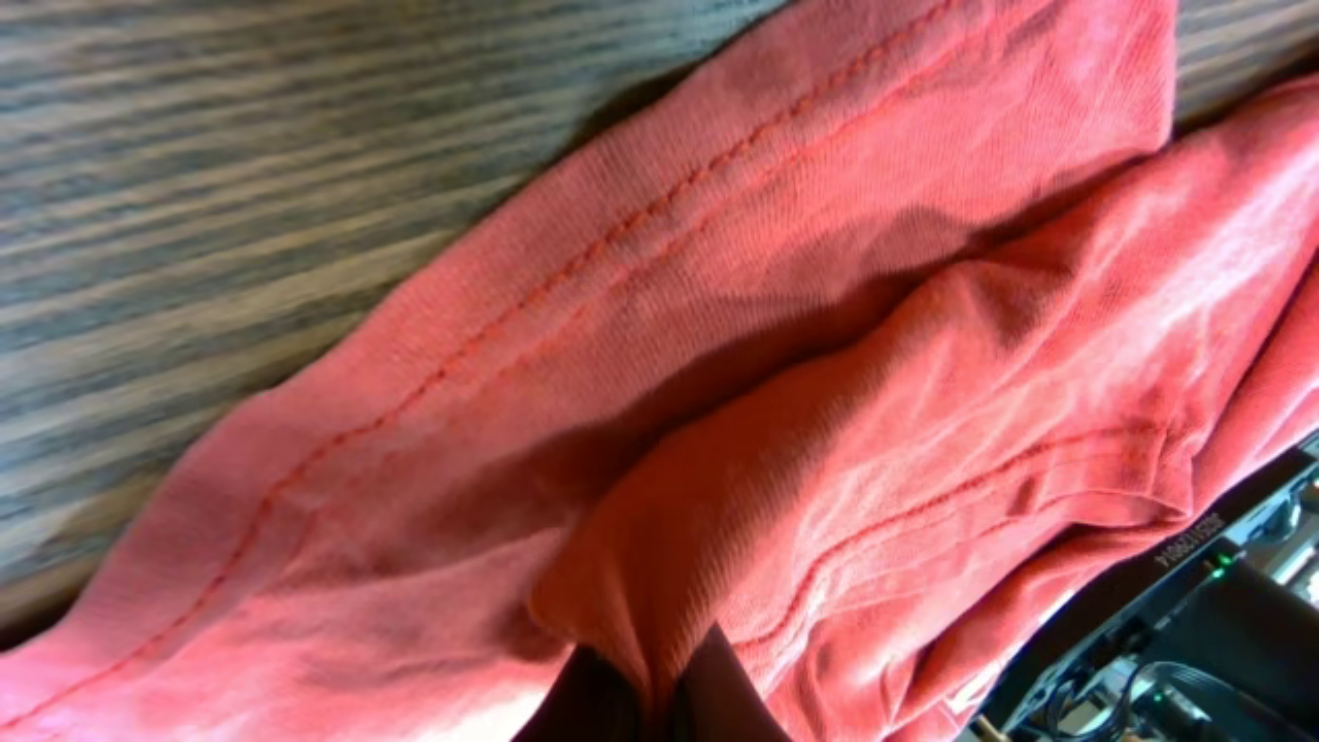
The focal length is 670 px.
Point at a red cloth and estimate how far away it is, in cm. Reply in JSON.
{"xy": [872, 328], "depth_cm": 10.4}
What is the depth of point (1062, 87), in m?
0.095
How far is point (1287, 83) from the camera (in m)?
0.129
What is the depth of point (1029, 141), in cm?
9.8
